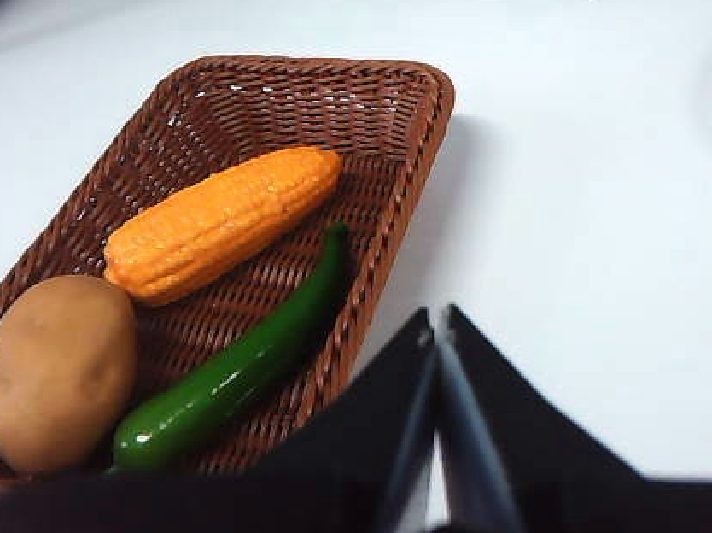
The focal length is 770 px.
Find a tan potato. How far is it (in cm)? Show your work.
Location: (58, 369)
Endpoints: (61, 277), (61, 467)
Span in pixels = 467 - 277 = 190 px
Actual span ≈ 8.3 cm
Depth = focal length · actual span / span in pixels = 770 · 8.3 / 190 = 33.6 cm
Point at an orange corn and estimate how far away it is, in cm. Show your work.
Location: (222, 219)
Endpoints: (203, 182), (247, 259)
Span in pixels = √((247 - 203)² + (259 - 182)²) = 89 px
Actual span ≈ 4.7 cm
Depth = focal length · actual span / span in pixels = 770 · 4.7 / 89 = 40.7 cm
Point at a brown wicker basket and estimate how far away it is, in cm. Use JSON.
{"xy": [393, 105], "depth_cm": 46.1}
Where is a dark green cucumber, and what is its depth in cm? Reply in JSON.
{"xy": [239, 361], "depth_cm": 34.7}
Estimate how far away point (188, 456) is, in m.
0.34
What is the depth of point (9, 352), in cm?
33.0
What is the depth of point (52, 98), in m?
0.60
